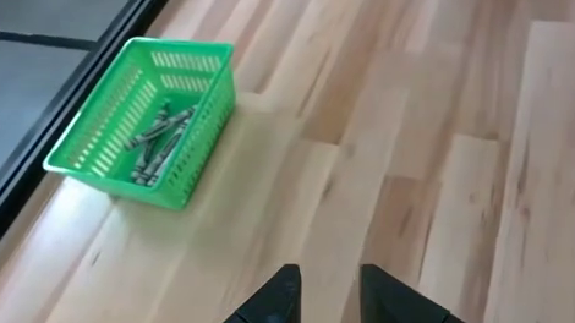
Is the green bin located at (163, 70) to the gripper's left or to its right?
left
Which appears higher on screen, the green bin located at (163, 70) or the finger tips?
the green bin located at (163, 70)
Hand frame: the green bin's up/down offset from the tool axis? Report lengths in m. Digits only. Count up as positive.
0.058
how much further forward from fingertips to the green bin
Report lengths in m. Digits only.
0.313
